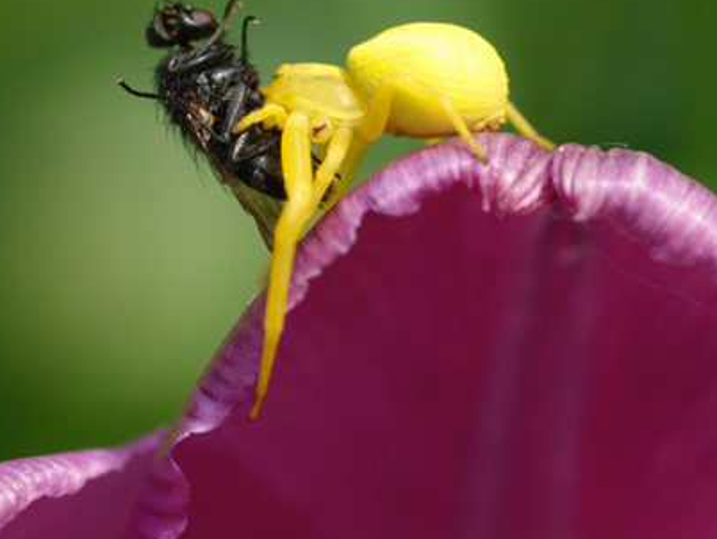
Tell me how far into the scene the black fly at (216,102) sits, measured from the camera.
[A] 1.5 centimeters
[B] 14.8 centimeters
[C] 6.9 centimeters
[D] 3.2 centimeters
[C] 6.9 centimeters
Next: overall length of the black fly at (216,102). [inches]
0.4 inches.
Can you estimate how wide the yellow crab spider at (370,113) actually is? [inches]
0.3 inches.
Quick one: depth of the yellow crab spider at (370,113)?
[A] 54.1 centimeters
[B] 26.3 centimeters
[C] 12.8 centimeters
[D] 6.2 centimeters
[D] 6.2 centimeters
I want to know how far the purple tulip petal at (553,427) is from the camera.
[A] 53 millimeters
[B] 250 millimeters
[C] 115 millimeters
[A] 53 millimeters
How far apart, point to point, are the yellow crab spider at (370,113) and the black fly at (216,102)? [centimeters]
0.9 centimeters.
